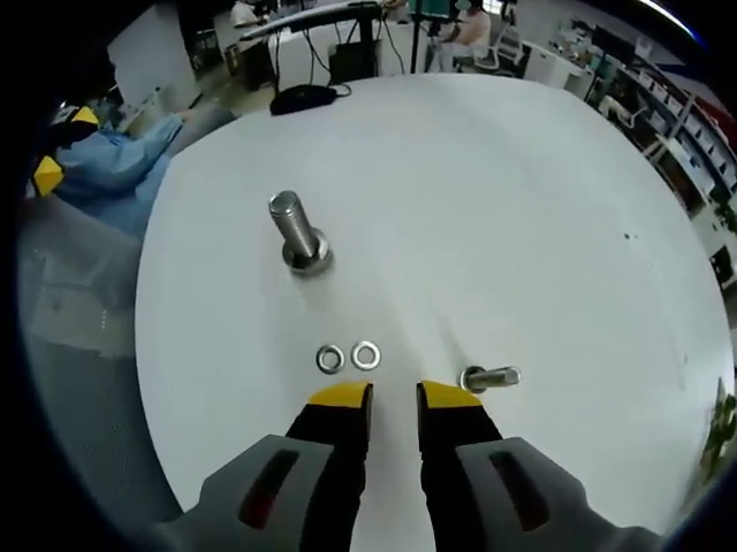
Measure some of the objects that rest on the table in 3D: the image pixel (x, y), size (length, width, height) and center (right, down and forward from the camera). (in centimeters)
1. silver metal bolt: [305, 250]; [3.3, 2.7, 6.6]; [-4.4, -2.1, 15.4] cm

